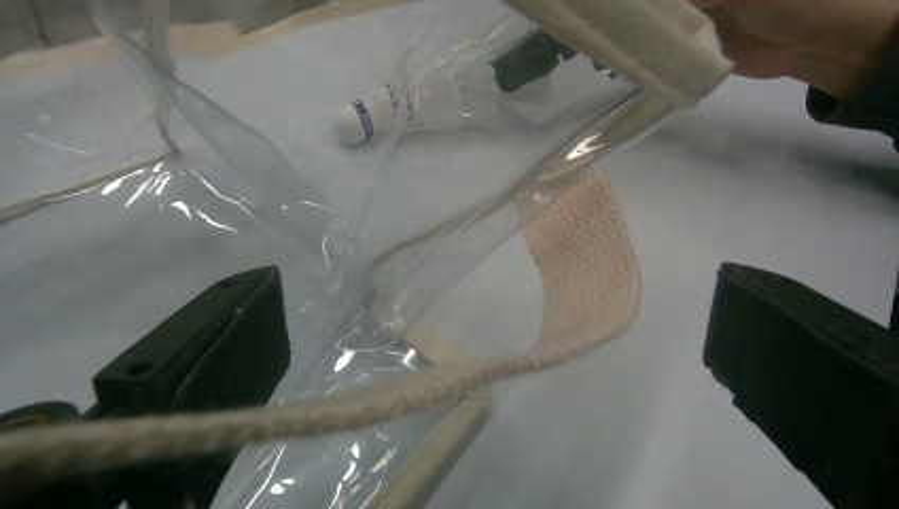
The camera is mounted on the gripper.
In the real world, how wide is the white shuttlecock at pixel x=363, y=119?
2.6 cm
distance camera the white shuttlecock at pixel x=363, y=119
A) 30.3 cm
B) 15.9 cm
A
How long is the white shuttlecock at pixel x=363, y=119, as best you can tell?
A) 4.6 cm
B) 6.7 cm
A
